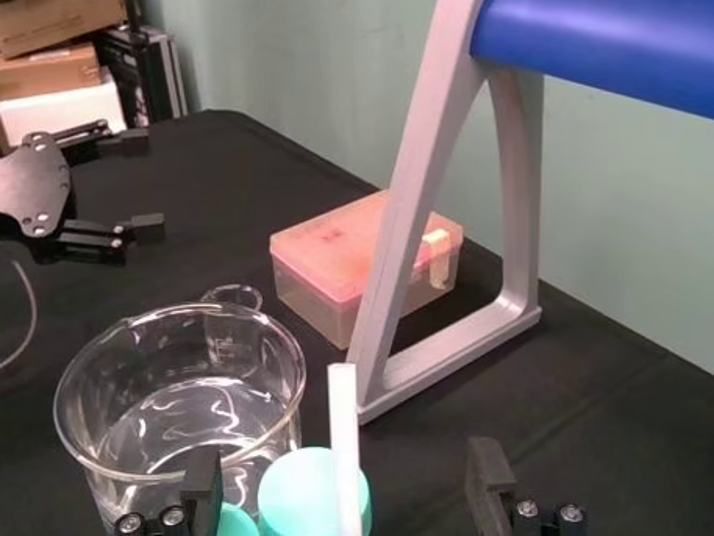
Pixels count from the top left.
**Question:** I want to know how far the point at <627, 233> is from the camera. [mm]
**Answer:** About 727 mm.

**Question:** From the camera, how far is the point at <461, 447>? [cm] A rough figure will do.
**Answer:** The point at <461, 447> sits about 35 cm away.

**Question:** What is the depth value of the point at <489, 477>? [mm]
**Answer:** Close to 165 mm.

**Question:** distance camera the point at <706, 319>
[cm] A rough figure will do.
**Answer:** I'd estimate 69 cm.

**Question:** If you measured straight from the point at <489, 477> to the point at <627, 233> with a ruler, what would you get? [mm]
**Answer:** It's about 632 mm.

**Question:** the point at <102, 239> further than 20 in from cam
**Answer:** nope

